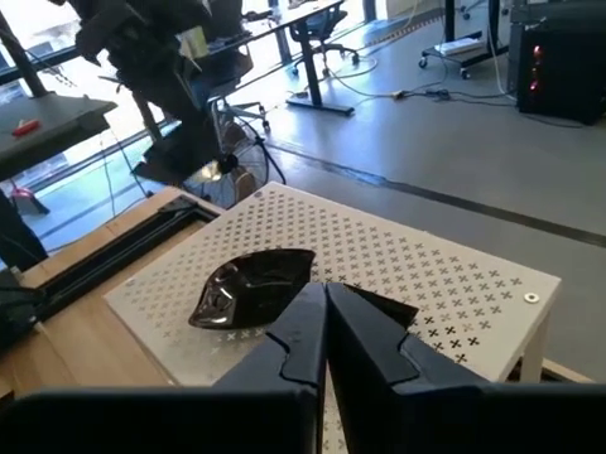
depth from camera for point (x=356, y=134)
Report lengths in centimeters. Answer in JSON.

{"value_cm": 292.0}

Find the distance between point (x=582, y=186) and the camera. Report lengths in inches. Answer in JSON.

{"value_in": 76.3}

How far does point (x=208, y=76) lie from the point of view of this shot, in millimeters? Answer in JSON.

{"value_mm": 2426}

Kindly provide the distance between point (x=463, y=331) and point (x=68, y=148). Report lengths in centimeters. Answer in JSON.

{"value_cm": 104.4}

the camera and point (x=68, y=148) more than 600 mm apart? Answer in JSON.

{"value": true}

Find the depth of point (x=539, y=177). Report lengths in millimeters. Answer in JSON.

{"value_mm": 2060}

